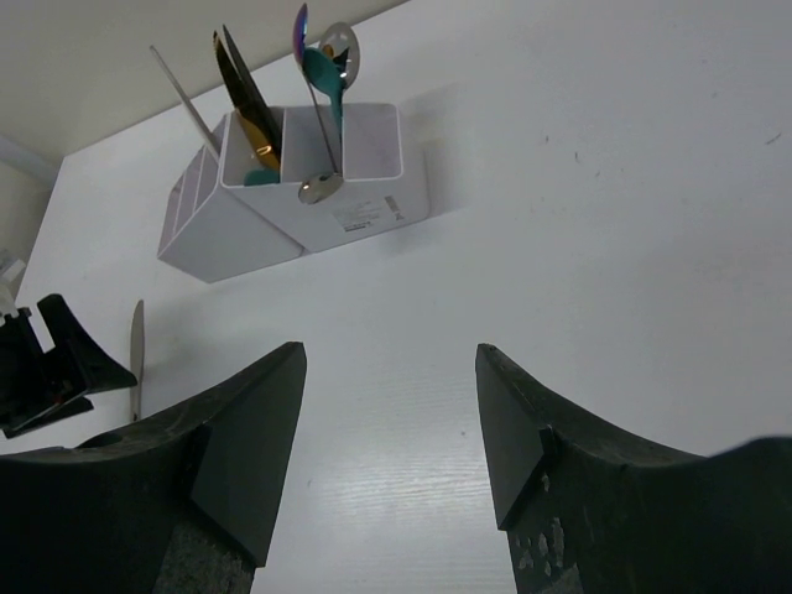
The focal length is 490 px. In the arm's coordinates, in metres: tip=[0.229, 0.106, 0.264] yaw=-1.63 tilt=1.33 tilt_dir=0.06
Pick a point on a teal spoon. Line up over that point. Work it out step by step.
Teal spoon: pixel (323, 74)
Spot straight below the gripper: (546, 452)
Error right in the image ~ -0.137 m
Error up in the image ~ 0.316 m
Image right, in the arm's axes = (cos(yaw), sin(yaw)) = (cos(-1.63), sin(-1.63)) = (-0.059, -0.998)
Image up, in the arm's axes = (-sin(yaw), cos(yaw)) = (0.998, -0.059)
Move = error right * image right + error up * image up = -0.137 * (-0.059, -0.998) + 0.316 * (0.998, -0.059) = (0.323, 0.118) m
Target = tip + move = (0.229, 0.106) + (0.323, 0.118) = (0.552, 0.224) m
Length of the move = sqrt(0.323**2 + 0.118**2) = 0.344 m
Lined up before moving (within 0.02 m)? 0.344 >= 0.02, so no
